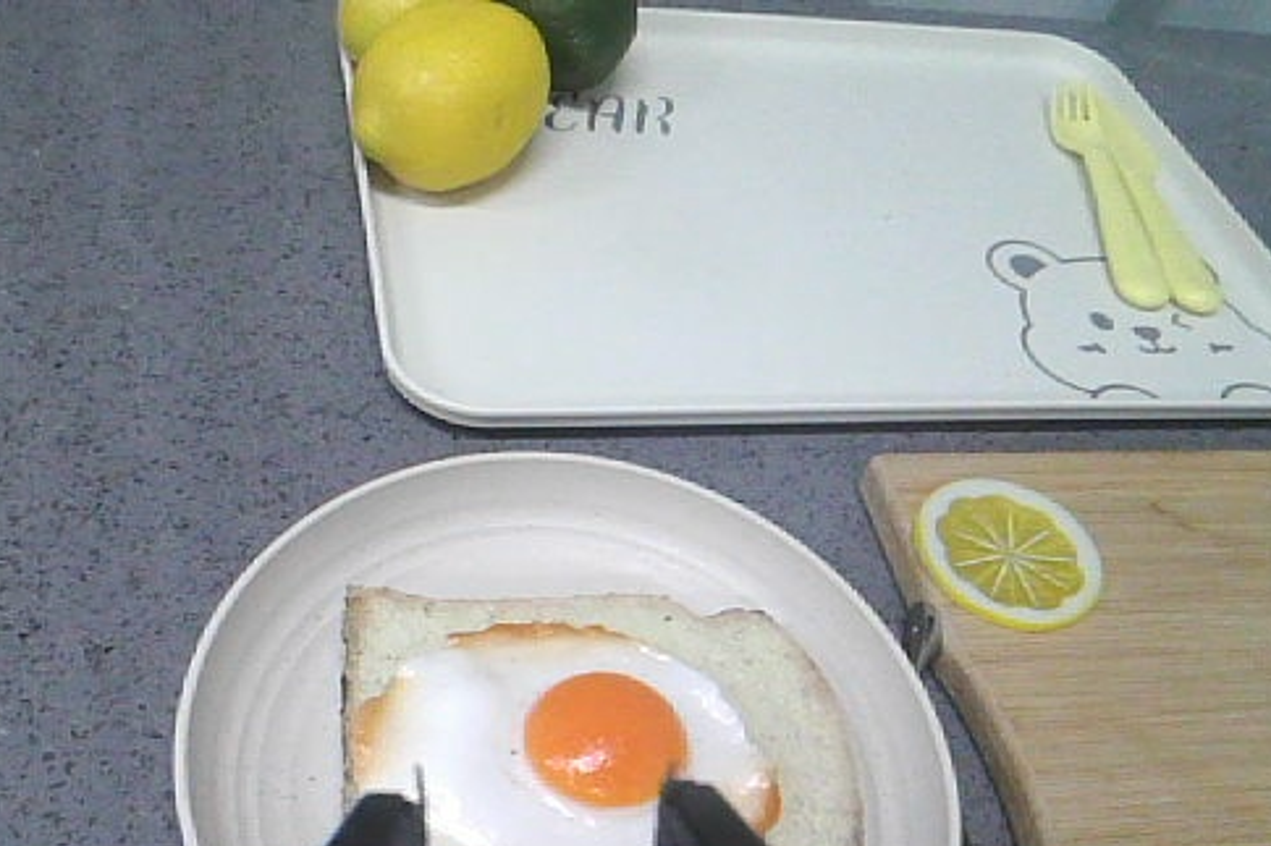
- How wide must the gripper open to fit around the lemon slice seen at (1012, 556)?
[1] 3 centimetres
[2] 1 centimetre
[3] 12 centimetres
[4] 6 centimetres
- 4
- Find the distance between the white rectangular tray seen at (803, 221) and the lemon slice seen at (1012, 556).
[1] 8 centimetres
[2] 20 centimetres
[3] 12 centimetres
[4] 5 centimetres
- 2
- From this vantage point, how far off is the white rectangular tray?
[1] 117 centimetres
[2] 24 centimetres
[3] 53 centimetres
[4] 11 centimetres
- 3
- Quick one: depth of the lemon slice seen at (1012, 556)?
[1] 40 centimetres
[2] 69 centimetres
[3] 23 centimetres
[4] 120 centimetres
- 1
